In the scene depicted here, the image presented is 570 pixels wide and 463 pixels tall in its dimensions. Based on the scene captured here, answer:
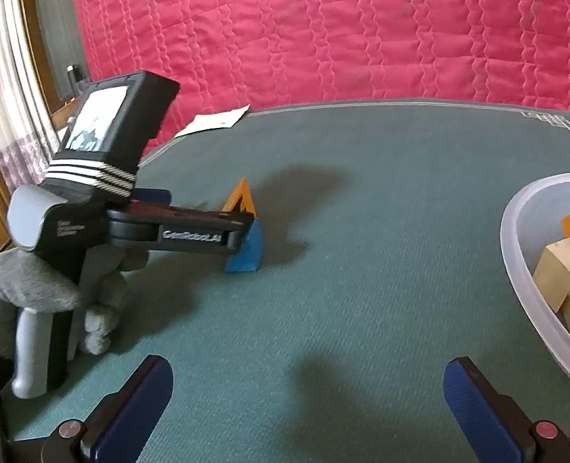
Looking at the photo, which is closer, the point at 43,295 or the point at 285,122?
the point at 43,295

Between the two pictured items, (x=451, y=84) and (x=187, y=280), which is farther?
(x=451, y=84)

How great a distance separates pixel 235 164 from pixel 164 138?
528mm

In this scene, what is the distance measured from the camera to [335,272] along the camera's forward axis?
0.695ft

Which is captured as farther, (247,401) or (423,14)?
(423,14)

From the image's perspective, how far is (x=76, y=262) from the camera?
166 millimetres

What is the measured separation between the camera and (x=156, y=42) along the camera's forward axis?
69.9 cm

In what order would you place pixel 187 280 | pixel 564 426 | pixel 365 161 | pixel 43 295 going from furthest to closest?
pixel 365 161
pixel 187 280
pixel 43 295
pixel 564 426

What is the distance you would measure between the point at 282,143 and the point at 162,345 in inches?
12.74

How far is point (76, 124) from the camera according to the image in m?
0.175

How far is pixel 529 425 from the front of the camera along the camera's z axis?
2.19 inches

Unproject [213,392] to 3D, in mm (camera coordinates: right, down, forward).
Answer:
(-39, 83, 157)

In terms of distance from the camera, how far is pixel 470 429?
7.4 cm

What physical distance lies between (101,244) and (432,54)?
59.2cm

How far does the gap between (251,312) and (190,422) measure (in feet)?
0.256

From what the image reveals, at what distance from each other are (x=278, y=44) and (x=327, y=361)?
63.2 cm

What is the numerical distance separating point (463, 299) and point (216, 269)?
0.562ft

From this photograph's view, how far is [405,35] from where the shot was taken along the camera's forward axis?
50.1cm

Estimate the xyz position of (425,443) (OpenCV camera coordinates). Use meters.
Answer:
(0.058, 0.088, 0.109)

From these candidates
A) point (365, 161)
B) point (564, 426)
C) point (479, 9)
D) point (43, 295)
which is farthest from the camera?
point (479, 9)

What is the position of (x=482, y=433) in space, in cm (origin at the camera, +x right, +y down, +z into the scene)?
(5.4, 5.5, 6.7)

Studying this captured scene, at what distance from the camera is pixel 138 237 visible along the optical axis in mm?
163

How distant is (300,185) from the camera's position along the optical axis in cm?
32.6
